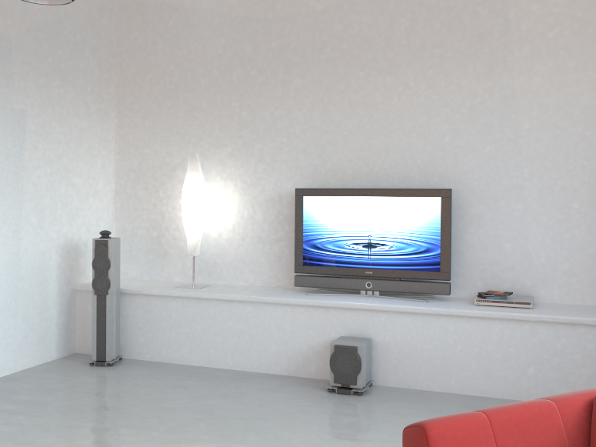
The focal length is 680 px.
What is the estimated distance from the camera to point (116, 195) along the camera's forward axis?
22.9 feet

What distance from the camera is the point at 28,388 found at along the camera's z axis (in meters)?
5.28

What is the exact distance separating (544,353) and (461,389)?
0.68 metres

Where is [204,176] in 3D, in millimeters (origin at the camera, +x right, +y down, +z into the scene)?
(-911, -456, 6613)

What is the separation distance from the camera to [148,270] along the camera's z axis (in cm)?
687

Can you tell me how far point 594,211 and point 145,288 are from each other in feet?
12.7

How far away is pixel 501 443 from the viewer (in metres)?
2.48

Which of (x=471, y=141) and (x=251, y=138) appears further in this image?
(x=251, y=138)

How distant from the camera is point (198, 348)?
6.01 m

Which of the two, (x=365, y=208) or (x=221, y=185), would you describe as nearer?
(x=365, y=208)

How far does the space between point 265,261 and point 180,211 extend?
40.5 inches

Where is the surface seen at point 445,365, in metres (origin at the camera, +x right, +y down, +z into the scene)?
(1.13, 1.08, 5.26)

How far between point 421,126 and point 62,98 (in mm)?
3241

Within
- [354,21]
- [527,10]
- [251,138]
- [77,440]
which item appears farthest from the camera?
[251,138]

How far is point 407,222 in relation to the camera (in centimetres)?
568

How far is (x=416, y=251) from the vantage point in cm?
567

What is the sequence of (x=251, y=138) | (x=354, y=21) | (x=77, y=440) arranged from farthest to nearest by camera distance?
(x=251, y=138), (x=354, y=21), (x=77, y=440)

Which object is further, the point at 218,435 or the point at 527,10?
the point at 527,10

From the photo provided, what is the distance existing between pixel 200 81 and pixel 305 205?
5.56 feet

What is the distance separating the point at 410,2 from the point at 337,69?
0.84 m

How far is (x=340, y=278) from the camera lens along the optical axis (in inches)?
233

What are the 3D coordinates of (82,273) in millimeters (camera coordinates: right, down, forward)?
(-2060, 477, 6533)

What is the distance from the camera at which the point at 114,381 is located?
18.0 feet
